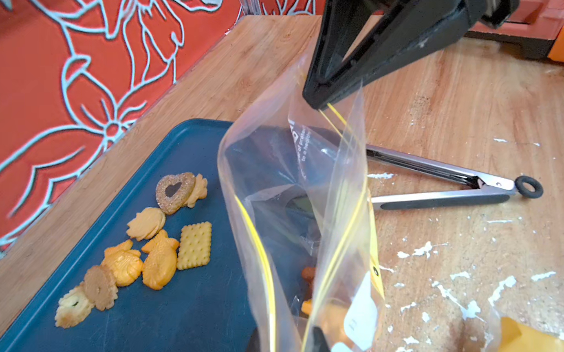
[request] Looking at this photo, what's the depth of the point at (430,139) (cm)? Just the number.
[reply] 32.6
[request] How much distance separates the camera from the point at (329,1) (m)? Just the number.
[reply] 0.144
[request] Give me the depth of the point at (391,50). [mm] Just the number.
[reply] 130
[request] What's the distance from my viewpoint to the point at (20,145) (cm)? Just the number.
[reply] 38.8
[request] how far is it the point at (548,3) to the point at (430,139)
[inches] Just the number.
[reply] 9.0
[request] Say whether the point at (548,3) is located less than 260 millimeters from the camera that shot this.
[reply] nope
